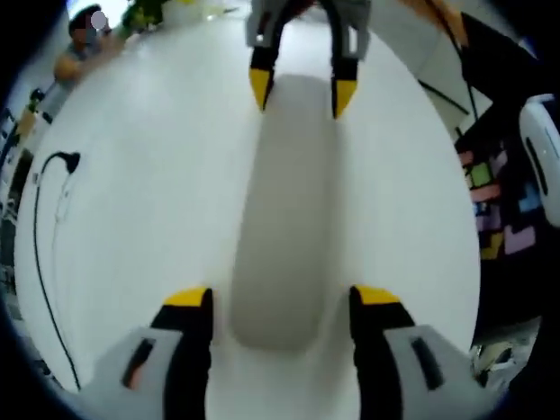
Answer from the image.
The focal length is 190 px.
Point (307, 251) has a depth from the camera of 13.2 cm.
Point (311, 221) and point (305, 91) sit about 15.8 cm from each other.
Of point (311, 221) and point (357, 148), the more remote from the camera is point (357, 148).
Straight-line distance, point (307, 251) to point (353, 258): 3.6 cm.
